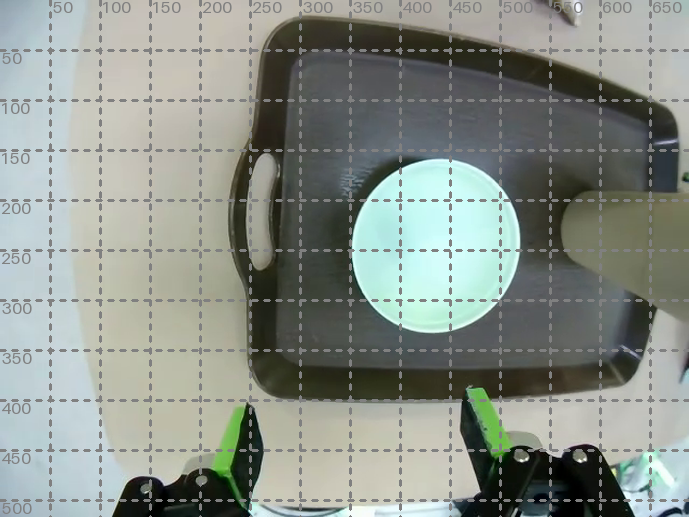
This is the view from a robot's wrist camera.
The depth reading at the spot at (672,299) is 18.4 cm.
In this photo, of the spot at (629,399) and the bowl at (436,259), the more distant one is the spot at (629,399).
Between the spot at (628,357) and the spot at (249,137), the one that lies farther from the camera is the spot at (628,357).
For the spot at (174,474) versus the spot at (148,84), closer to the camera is the spot at (148,84).
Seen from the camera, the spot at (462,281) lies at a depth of 29.8 cm.
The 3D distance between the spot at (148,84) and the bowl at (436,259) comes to 26.3 cm.
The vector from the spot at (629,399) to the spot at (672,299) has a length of 35.5 cm.
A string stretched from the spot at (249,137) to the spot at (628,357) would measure 46.5 cm.
